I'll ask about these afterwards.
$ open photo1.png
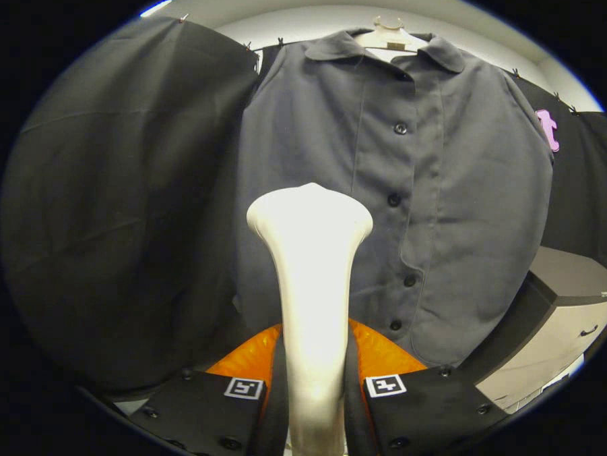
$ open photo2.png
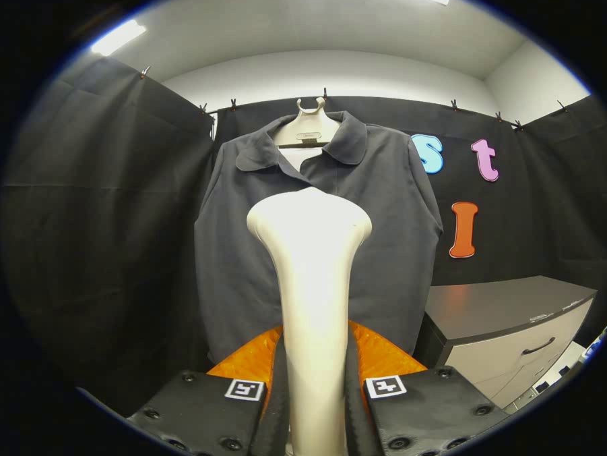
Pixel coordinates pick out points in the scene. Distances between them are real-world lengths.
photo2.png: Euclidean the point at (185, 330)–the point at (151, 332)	23.5 centimeters
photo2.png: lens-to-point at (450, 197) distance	97.6 centimeters
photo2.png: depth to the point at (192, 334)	91.4 centimeters
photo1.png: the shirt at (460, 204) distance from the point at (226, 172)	92.2 centimeters
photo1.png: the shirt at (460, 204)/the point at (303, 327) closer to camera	the point at (303, 327)
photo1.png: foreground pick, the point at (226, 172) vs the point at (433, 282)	the point at (433, 282)
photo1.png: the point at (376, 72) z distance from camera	21.6 centimeters
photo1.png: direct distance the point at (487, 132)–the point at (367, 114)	16.7 centimeters
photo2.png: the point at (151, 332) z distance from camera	65.9 centimeters
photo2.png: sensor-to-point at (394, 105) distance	107.6 centimeters
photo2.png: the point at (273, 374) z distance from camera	7.7 centimeters
